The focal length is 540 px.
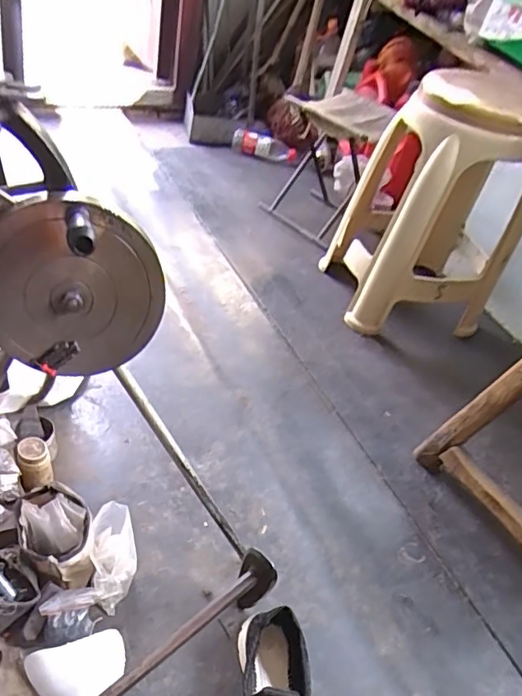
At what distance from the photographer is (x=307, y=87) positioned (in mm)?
1820

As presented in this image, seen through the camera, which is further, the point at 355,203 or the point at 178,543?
the point at 355,203

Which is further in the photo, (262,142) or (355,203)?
(262,142)

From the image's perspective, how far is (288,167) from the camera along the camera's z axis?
167.2 centimetres

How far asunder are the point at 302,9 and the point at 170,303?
3.103 feet

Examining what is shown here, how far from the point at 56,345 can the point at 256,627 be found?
0.425 meters

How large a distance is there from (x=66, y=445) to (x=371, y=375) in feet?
2.016

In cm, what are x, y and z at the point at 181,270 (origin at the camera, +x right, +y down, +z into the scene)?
(-19.3, -15.1, 131.1)

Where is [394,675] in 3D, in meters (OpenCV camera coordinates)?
(0.187, 0.449, 0.680)

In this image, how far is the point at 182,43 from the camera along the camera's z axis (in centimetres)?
159.6

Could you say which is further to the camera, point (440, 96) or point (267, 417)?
point (440, 96)

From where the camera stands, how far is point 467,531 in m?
0.891

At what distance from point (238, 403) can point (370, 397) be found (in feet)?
0.841

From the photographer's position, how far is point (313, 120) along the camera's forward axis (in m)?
1.498

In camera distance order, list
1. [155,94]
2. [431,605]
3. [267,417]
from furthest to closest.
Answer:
[155,94]
[267,417]
[431,605]

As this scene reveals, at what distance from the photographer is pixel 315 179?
1611 millimetres

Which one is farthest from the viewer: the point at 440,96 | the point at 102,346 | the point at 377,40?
the point at 377,40

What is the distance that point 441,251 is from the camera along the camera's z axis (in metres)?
1.371

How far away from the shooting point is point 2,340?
484 millimetres

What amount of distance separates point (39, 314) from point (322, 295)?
913mm

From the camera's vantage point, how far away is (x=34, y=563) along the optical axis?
0.596 m

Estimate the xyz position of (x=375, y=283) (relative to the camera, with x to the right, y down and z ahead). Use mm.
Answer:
(210, -96, 1194)

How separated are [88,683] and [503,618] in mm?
610
